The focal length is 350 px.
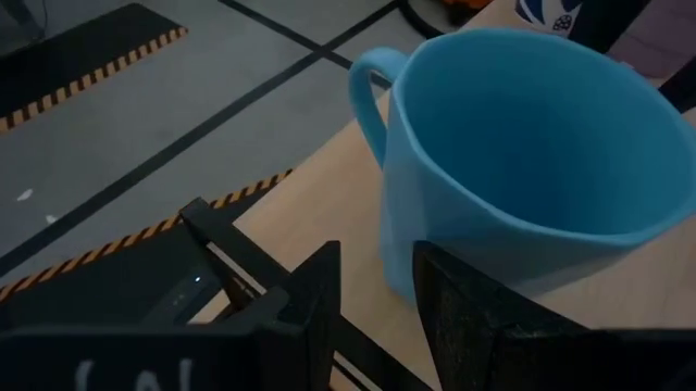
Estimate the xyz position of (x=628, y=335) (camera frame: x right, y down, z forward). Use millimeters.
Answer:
(28, 14, 35)

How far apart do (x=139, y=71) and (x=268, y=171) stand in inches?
38.06

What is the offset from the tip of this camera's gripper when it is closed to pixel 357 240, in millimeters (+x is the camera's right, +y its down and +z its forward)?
(-7, 2, 72)

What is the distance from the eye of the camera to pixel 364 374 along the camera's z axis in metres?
0.119

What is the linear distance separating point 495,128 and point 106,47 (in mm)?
2342

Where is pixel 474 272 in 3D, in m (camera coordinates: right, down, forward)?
(0.029, 0.017, 0.082)

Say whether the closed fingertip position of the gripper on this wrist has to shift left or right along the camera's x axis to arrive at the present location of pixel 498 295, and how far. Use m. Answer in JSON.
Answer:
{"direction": "right", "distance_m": 0.019}

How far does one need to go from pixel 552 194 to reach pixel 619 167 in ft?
0.103

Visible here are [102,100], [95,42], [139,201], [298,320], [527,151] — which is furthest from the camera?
[95,42]

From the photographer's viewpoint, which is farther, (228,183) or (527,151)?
(228,183)

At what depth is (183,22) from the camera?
6.727ft

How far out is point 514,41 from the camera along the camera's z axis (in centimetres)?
12.3

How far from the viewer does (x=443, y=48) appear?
118mm

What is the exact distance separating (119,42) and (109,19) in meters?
0.266

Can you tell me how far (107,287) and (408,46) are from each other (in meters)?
1.870

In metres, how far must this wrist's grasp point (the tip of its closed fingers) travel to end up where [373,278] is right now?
0.063

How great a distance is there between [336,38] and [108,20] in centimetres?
132.8

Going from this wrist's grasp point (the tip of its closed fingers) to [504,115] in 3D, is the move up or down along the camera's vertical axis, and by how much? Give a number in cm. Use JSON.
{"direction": "up", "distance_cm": 5.3}

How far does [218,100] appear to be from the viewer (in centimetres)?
168.1

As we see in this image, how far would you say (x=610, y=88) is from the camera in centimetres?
11.4

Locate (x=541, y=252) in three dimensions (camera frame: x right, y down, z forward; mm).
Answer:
(47, 13, 86)

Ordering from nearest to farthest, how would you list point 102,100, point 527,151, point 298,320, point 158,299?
point 298,320 → point 527,151 → point 158,299 → point 102,100

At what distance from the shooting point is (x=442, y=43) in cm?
11.7

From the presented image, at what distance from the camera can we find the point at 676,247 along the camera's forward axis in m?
0.190

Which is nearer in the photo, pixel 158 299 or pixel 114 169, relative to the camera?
pixel 158 299

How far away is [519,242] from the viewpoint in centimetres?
8.6

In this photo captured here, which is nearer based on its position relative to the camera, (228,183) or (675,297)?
(675,297)
